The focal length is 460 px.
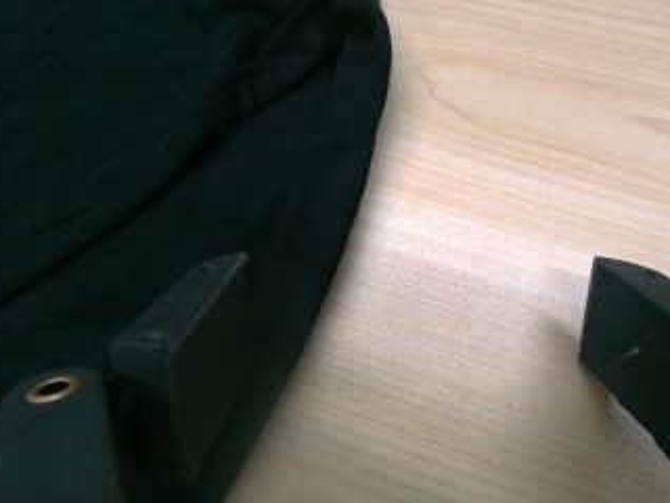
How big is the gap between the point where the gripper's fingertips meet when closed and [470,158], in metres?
0.043

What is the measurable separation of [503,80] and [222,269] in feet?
0.374

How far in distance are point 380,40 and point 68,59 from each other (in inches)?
3.99

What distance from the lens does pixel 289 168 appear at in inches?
4.50

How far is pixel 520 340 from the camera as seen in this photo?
102mm

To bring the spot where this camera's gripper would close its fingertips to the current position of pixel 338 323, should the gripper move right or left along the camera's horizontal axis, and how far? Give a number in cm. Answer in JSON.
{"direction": "left", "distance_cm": 1.9}

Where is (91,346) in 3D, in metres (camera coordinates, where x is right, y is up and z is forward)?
(-0.048, -0.019, 0.094)

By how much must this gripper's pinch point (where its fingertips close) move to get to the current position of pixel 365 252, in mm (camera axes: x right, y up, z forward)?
(-12, 6, 4)

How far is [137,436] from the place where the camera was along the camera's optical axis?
2.48 inches

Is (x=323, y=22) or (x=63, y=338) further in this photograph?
(x=323, y=22)

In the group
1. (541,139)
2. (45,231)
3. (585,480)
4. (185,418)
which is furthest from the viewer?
(541,139)

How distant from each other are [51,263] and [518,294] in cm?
10.6

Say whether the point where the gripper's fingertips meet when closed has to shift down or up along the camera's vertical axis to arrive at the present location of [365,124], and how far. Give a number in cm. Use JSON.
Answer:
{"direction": "up", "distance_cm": 4.0}

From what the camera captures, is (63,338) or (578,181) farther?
(578,181)

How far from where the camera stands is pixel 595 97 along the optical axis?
137 mm

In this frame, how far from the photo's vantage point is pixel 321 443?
96 millimetres

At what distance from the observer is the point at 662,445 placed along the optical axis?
65 mm

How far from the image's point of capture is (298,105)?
13.0 cm

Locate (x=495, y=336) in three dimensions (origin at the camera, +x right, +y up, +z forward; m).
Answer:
(0.038, -0.020, 0.104)

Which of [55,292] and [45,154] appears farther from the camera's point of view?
[45,154]

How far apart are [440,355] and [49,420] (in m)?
0.074

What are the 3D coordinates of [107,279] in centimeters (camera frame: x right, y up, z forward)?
(-4.8, -0.6, 10.1)

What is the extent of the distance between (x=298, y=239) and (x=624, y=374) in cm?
6.8

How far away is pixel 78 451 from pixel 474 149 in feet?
0.385

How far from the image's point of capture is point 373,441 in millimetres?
95

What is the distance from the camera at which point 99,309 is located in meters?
0.098

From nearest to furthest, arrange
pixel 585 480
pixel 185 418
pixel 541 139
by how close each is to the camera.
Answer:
pixel 185 418
pixel 585 480
pixel 541 139
